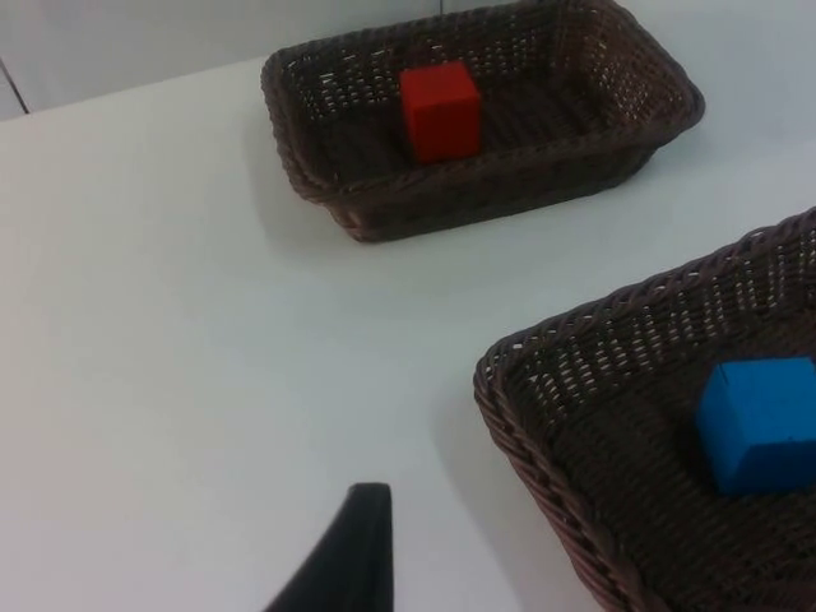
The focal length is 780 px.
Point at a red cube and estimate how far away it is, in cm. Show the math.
Position in the image: (440, 96)
Edges: (404, 118), (480, 106)
Span in pixels = √((480 - 404)² + (118 - 106)²) = 77 px
Real span ≈ 5.5 cm
Distance = focal length × real span / span in pixels = 780 × 5.5 / 77 = 55.7 cm
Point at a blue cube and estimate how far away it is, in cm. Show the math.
Position in the image: (757, 407)
Edges: (756, 361), (756, 492)
Span in pixels = 492 - 361 = 131 px
Real span ≈ 6.9 cm
Distance = focal length × real span / span in pixels = 780 × 6.9 / 131 = 41.1 cm
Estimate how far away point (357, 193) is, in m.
0.497
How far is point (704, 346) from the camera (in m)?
0.471
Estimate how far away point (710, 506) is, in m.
0.413
